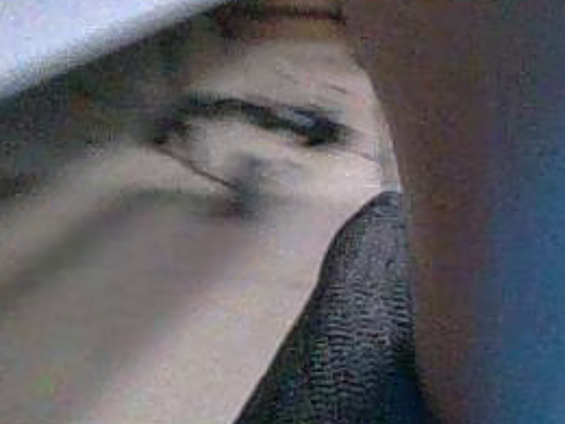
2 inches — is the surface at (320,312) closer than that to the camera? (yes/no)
No

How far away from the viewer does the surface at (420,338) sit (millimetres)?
Around 64 millimetres

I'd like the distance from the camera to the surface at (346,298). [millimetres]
Around 71 millimetres

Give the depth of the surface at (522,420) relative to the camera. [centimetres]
Around 5.8 centimetres

